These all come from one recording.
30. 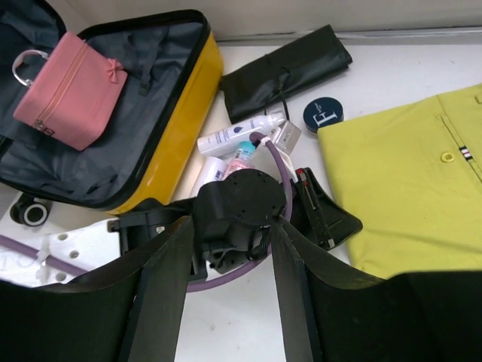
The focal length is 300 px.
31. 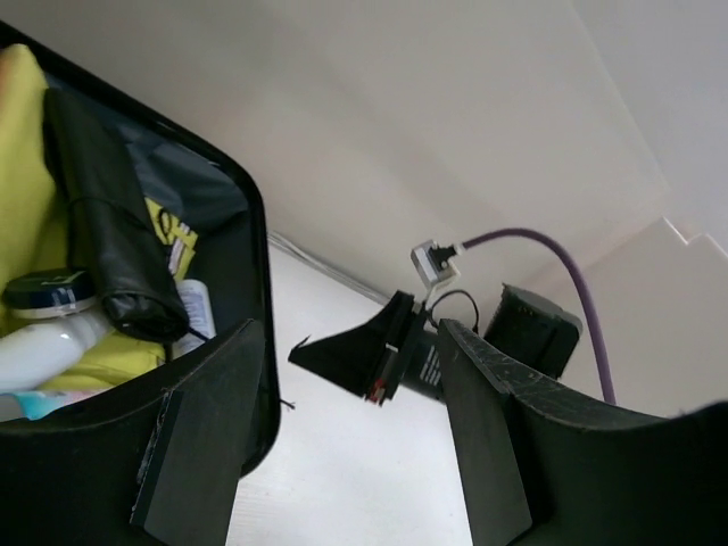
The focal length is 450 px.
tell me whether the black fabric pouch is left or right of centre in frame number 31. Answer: Left
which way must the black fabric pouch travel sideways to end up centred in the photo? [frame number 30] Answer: Left
